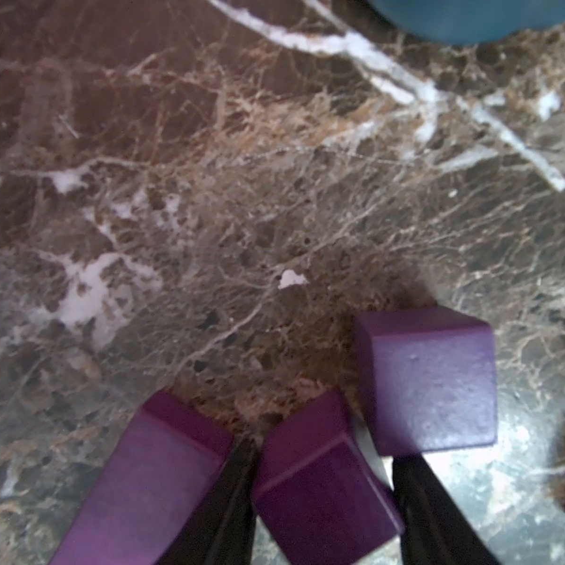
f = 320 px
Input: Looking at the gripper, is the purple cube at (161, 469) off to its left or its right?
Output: left
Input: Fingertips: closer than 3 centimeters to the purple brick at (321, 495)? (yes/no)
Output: yes
